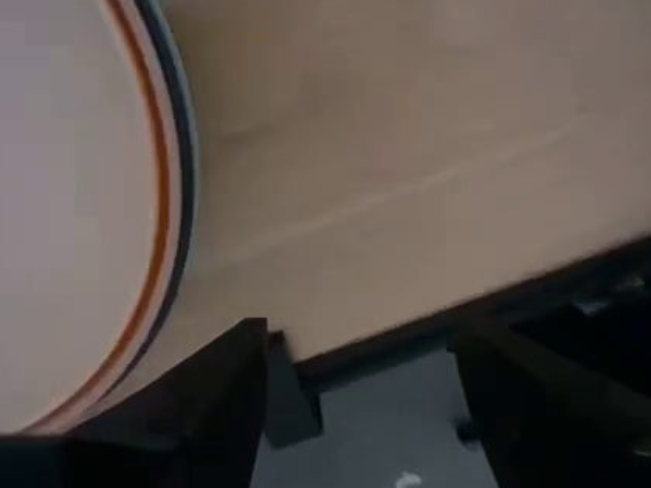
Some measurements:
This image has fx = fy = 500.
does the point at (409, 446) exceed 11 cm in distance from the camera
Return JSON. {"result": true}
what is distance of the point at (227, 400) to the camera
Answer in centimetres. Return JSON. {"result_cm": 7}
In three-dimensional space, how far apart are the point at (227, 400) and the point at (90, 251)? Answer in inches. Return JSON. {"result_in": 6}
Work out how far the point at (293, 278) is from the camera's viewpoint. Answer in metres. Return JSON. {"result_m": 0.22}
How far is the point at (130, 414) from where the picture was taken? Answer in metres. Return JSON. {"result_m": 0.06}
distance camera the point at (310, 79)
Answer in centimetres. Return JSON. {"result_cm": 19}
